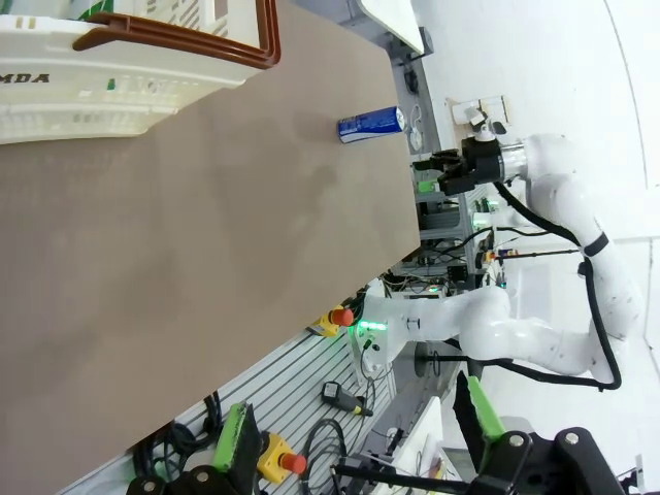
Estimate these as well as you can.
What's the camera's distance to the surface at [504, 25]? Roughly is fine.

about 123 inches

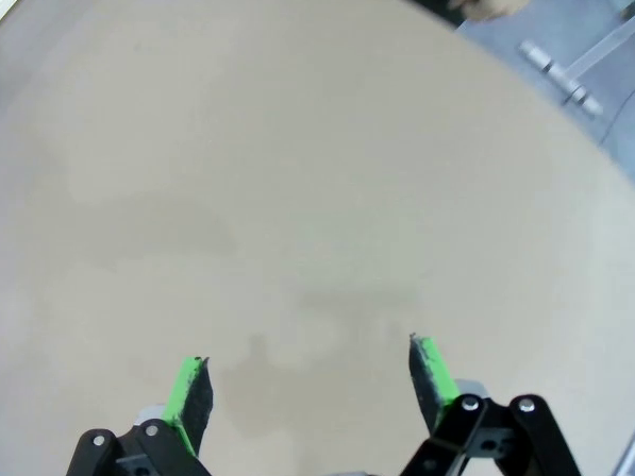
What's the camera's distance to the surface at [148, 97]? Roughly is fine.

about 10 inches

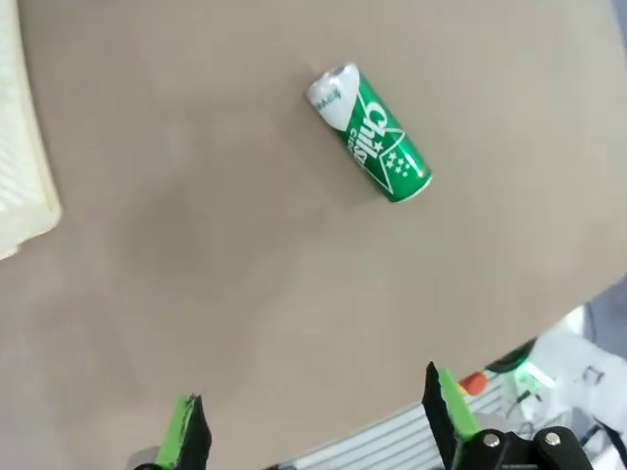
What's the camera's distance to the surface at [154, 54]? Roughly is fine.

about 13 inches

